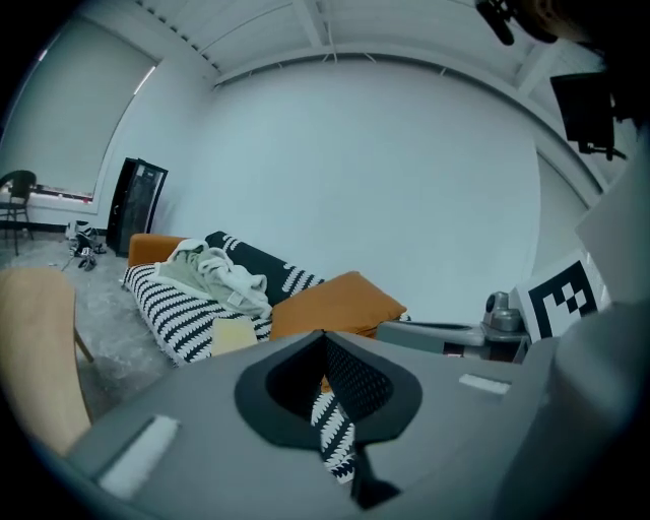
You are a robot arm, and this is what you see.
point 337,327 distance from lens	49.7 cm
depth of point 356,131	85.4 cm
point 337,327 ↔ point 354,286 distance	20.9 cm
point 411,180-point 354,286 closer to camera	point 354,286
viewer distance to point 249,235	105.4 cm
